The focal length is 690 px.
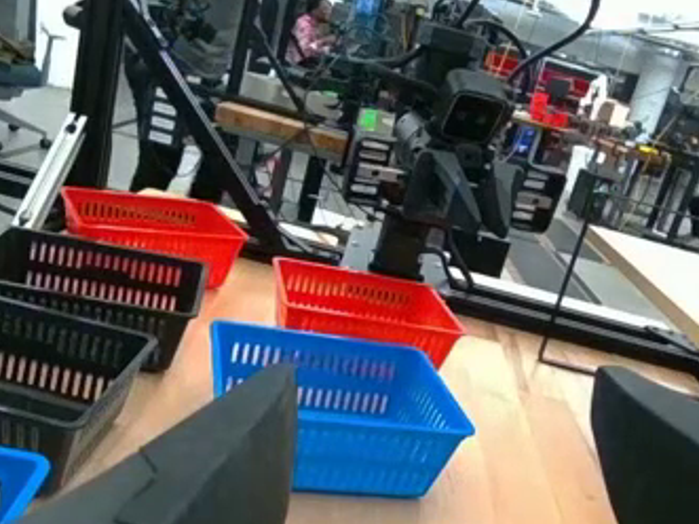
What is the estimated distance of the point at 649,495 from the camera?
84mm

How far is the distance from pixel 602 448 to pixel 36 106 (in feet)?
13.54

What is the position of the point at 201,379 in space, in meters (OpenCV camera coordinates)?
(-0.107, 0.086, 0.503)

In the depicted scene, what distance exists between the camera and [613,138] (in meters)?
3.79

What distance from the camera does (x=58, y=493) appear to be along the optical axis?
35.6 centimetres

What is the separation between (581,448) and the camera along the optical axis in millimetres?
537

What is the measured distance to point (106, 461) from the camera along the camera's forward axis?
0.39m

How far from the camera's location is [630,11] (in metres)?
3.84

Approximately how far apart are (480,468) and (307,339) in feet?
0.51

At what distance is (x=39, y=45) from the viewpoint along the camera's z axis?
3533 millimetres

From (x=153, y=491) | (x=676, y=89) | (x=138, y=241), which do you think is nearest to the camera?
(x=153, y=491)

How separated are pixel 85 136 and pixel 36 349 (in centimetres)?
38.2

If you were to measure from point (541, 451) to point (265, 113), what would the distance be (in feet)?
5.47

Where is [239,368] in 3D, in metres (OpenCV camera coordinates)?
(-0.073, 0.072, 0.463)

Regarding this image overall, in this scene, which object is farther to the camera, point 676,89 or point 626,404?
point 676,89

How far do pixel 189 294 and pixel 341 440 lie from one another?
22.8 centimetres

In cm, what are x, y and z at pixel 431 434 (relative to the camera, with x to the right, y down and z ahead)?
(4.8, 10.1, 39.4)

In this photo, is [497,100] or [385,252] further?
[385,252]

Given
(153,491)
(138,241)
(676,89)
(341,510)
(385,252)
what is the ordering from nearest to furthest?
(153,491) → (341,510) → (138,241) → (385,252) → (676,89)

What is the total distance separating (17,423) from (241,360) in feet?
0.53

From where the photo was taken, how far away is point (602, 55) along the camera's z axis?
157.39 inches

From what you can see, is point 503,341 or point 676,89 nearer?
point 503,341

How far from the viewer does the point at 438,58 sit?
23.23 inches
